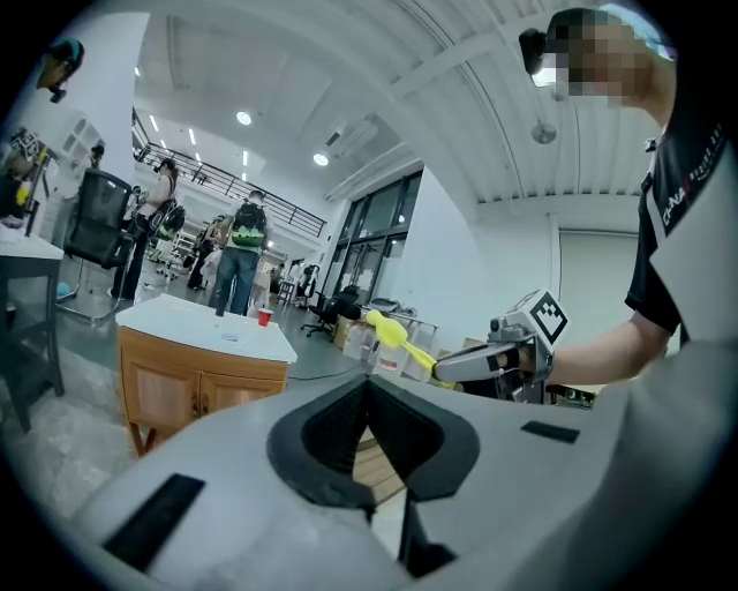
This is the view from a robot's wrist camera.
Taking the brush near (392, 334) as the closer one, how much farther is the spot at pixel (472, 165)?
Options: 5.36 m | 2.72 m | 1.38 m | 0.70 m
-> 1.38 m
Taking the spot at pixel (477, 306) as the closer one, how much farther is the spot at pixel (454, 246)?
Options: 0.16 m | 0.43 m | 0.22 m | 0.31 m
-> 0.43 m
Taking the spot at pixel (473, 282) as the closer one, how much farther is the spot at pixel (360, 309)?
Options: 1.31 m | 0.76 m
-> 0.76 m
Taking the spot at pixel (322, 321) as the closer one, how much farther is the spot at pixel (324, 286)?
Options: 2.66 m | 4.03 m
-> 2.66 m
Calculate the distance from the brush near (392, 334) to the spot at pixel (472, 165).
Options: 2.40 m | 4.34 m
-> 2.40 m
